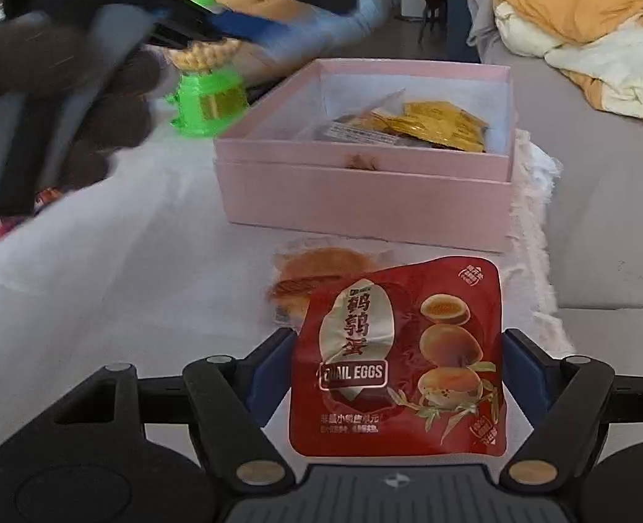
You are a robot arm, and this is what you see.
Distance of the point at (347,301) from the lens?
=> 135mm
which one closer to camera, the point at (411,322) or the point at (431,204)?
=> the point at (411,322)
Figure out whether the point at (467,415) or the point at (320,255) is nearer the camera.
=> the point at (467,415)
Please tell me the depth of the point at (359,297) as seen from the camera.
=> 134mm
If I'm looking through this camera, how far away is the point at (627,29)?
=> 612mm
